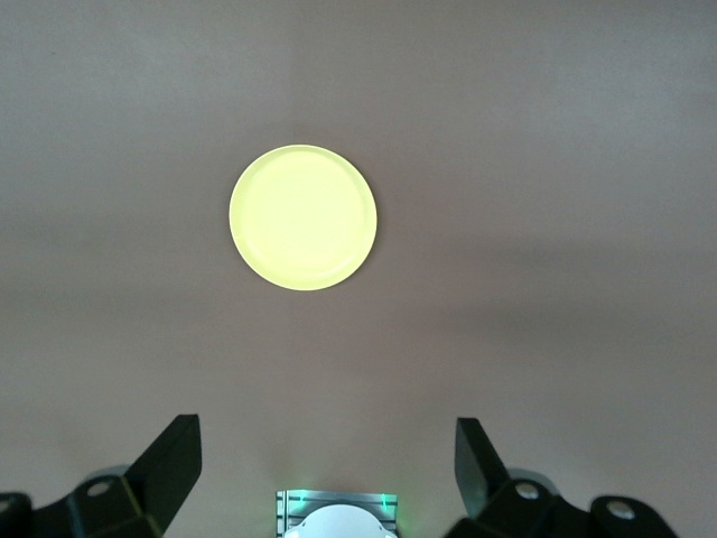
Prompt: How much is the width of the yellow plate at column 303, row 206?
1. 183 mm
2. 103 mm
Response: 1. 183 mm

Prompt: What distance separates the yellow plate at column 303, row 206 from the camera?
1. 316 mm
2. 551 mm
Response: 2. 551 mm

